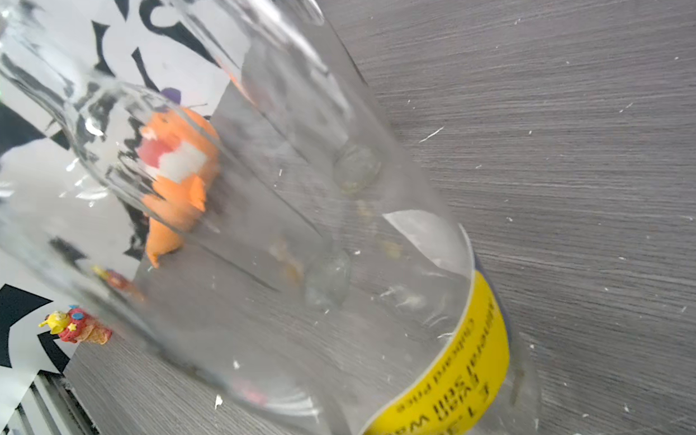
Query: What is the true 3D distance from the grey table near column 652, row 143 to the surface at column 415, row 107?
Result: 19.4 centimeters
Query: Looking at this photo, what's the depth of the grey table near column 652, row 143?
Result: 22.9 centimeters
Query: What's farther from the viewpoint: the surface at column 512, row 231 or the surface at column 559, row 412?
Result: the surface at column 512, row 231
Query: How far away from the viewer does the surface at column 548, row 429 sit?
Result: 18.5 centimeters
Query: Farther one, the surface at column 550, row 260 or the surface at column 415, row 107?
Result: the surface at column 415, row 107
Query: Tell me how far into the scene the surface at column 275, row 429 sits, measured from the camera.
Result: 27.7 centimeters
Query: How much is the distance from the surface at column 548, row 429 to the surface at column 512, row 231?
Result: 11.5 centimeters
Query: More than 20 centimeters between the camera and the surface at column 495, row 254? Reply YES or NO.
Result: YES
